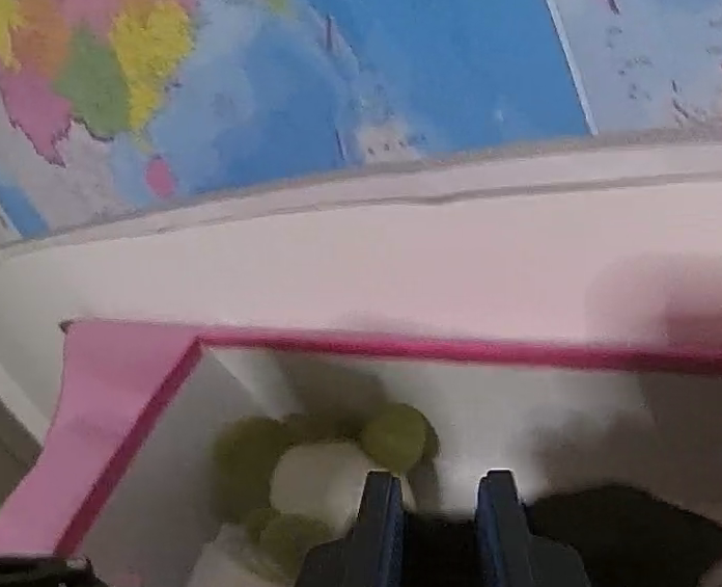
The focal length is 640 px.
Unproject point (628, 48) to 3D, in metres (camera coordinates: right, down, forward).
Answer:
(0.083, -0.079, 0.180)

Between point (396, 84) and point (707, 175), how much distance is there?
0.401 ft

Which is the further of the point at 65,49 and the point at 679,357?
the point at 65,49

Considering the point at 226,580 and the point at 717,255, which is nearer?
the point at 717,255

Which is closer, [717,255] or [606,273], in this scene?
[717,255]

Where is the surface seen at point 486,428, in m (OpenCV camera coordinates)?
(0.052, 0.056, 0.260)

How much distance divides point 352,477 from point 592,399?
0.109 metres

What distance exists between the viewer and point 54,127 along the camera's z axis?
42.7 cm

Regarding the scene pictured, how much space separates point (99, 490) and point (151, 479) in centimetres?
3.2

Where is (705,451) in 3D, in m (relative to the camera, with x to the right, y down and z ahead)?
(0.121, 0.055, 0.197)

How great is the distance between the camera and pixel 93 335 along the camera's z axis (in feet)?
1.949

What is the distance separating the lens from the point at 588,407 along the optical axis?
0.705ft

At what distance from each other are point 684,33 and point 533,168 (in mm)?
81

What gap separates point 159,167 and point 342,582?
34.0 centimetres

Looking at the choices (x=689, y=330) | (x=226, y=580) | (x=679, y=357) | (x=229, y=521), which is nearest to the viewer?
(x=679, y=357)

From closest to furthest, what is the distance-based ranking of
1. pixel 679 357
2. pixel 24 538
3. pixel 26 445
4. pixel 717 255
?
pixel 679 357, pixel 717 255, pixel 24 538, pixel 26 445

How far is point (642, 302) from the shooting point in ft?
0.799

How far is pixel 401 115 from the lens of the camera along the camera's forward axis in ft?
0.826

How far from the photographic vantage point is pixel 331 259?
1.132ft

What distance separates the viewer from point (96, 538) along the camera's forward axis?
11.12 inches

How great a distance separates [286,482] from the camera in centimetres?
28.0

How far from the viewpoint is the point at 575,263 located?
252 millimetres

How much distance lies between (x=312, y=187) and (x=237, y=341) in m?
0.085
